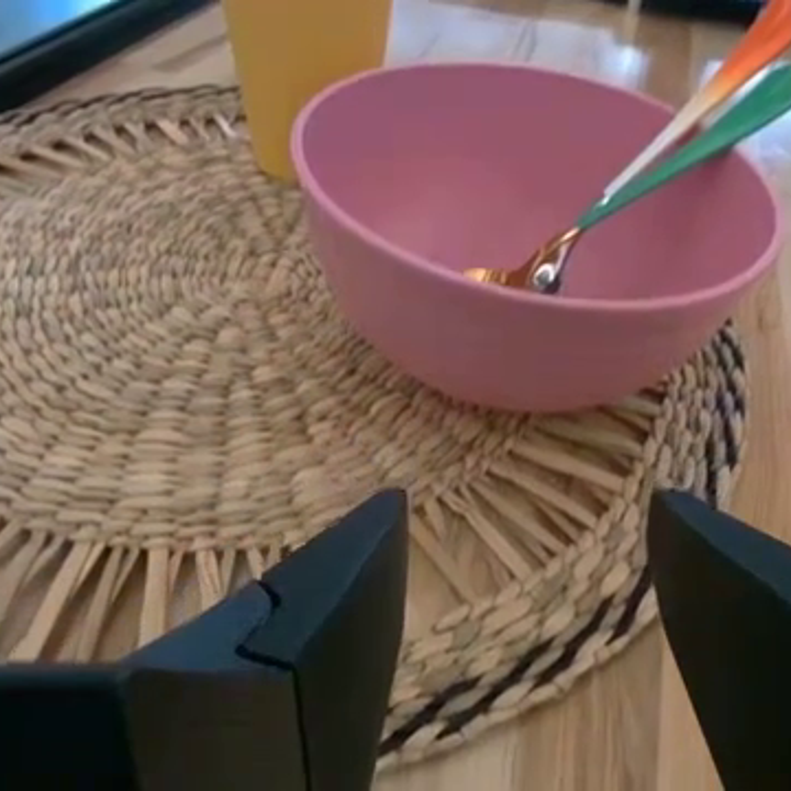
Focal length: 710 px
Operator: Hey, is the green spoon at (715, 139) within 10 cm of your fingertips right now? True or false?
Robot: False.
